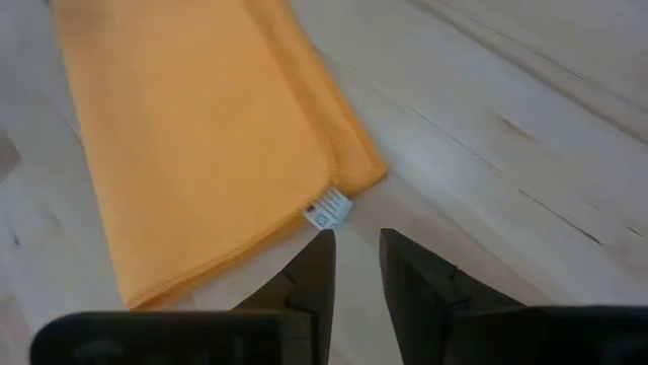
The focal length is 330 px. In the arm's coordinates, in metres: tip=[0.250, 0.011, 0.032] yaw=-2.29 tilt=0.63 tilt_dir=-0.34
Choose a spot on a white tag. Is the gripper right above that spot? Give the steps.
White tag: at (329, 211)
Spot straight below the gripper: (375, 245)
Error right in the picture ≈ -0.022 m
Error up in the picture ≈ 0.016 m
Picture right, in the arm's axes = (cos(yaw), sin(yaw)) = (cos(-2.29), sin(-2.29)) = (-0.659, -0.752)
Picture up, in the arm's axes = (-sin(yaw), cos(yaw)) = (0.752, -0.659)
Move = error right × picture right + error up × picture up = -0.022 × (-0.659, -0.752) + 0.016 × (0.752, -0.659) = (0.027, 0.006) m
New position = tip + move = (0.250, 0.011) + (0.027, 0.006) = (0.277, 0.017) m
Distance to move = √(0.027² + 0.006²) = 0.028 m
Lined up (within 0.02 m)? 0.028 ≥ 0.02, so no
